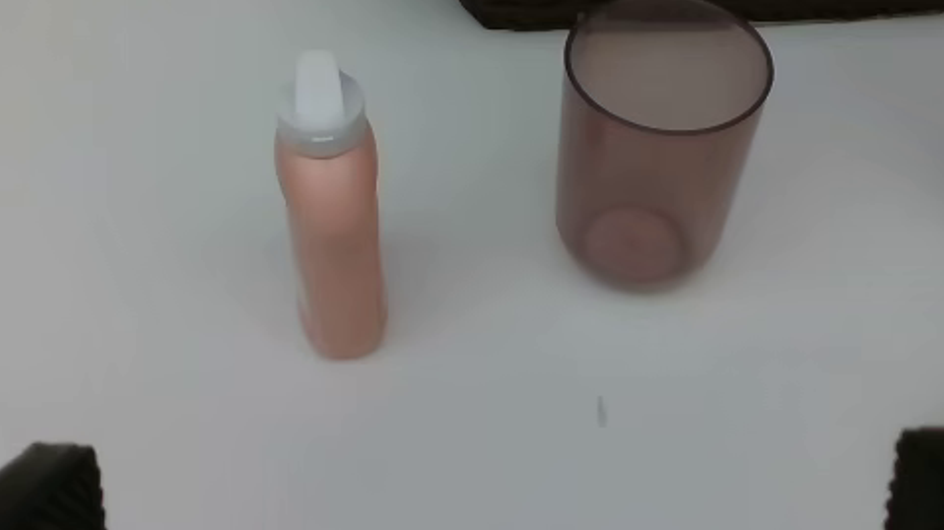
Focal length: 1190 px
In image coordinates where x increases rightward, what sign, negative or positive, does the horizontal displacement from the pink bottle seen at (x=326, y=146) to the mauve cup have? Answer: positive
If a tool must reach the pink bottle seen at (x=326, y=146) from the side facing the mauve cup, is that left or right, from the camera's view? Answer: right
